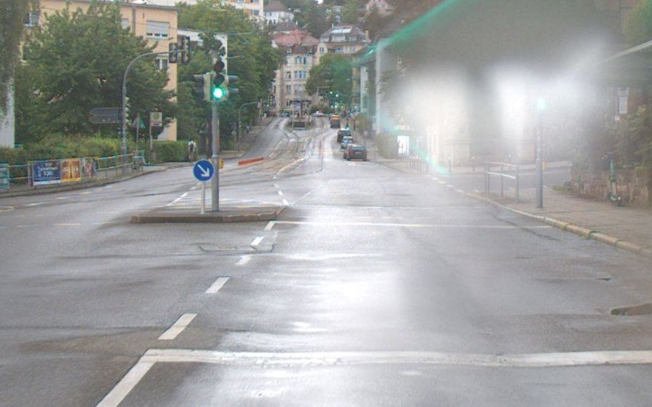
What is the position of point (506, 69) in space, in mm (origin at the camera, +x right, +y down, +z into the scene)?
(10654, -7574, 70104)

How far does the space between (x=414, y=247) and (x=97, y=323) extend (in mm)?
8160

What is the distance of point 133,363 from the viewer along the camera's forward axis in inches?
327

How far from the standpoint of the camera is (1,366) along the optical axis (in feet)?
26.7

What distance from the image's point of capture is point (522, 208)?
2862 cm

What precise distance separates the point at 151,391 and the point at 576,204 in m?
22.6

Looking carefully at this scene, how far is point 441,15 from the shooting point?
74.5 metres

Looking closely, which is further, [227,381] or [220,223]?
[220,223]

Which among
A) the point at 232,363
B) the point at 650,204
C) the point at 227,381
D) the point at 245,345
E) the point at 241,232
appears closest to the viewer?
the point at 227,381

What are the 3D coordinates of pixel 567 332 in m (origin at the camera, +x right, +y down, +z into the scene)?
(1.93, 0.99, 9.55)

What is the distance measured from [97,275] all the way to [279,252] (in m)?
3.69

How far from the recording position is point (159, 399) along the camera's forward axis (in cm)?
702

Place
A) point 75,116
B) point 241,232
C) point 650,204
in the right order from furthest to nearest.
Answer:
point 75,116 → point 650,204 → point 241,232

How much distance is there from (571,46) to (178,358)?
64.7 metres

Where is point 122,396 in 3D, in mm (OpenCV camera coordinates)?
(-1193, 1080, 7148)

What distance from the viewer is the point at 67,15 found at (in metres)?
80.2

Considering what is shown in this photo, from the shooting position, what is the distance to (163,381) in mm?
7485

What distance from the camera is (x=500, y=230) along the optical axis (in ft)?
71.2

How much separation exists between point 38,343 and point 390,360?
8.75 feet

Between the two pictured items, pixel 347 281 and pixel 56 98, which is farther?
pixel 56 98

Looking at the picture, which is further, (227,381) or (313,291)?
(313,291)

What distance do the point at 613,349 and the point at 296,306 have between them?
3.29m

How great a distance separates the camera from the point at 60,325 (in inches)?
395
